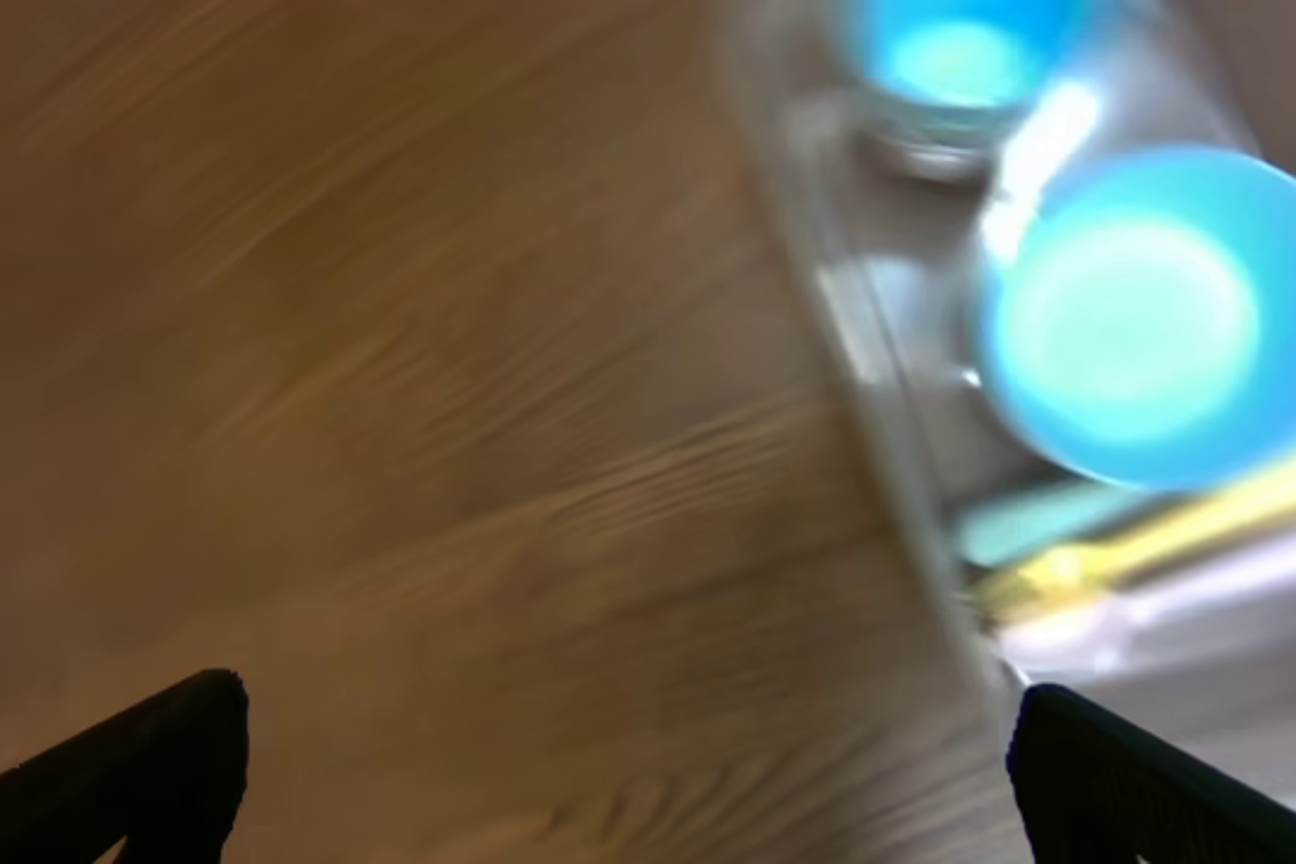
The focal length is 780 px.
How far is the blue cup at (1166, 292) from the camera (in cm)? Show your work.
True span ≈ 12.6 cm
Endpoints: (1107, 166), (1248, 468)
Apparent span = √((1248 − 1107)² + (468 − 166)²) = 333 px
Depth = focal length × true span / apparent span = 780 × 12.6 / 333 = 29.5 cm
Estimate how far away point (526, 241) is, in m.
0.416
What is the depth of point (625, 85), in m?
0.395
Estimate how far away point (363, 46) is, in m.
0.441
